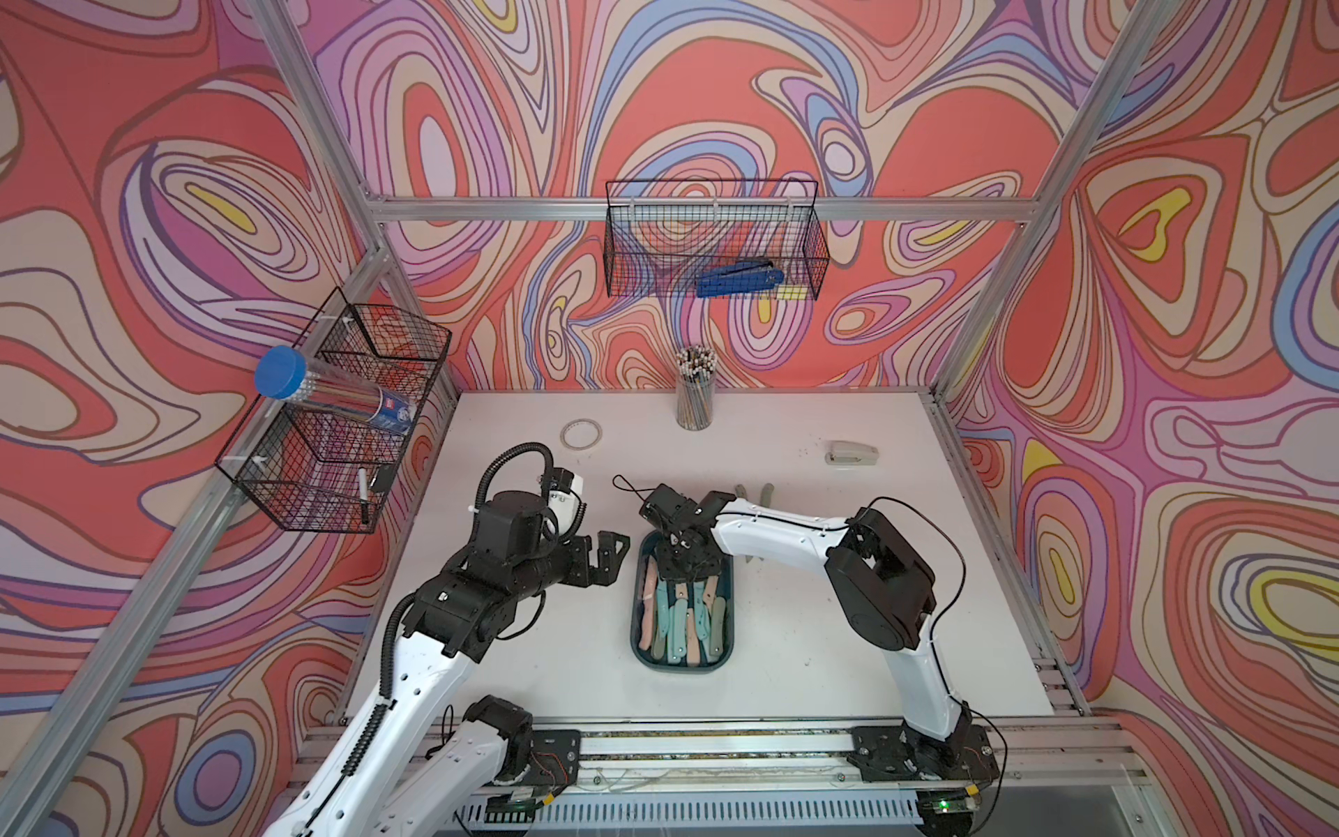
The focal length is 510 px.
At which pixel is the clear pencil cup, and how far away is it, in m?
(696, 367), 1.023 m
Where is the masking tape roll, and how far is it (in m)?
(600, 434), 1.147 m
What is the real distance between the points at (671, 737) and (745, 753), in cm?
11.3
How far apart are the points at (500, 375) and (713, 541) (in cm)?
78.8
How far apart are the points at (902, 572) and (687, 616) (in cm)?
42.0
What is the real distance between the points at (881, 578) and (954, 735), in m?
0.260
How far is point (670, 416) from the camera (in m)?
1.171
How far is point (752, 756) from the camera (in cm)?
76.2
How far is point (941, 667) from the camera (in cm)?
60.0
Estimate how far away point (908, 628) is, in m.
0.523
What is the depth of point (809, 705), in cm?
79.9
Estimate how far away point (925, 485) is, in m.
1.060
